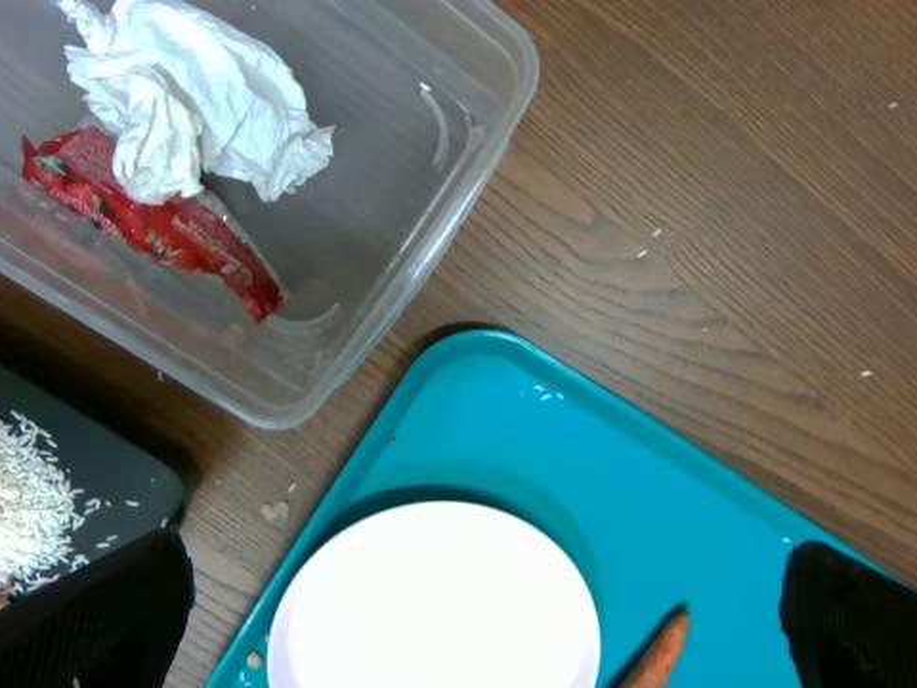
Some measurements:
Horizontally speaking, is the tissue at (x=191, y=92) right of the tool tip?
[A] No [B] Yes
A
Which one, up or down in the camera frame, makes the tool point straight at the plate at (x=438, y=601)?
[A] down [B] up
A
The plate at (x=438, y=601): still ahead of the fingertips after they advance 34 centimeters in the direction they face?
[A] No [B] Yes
A
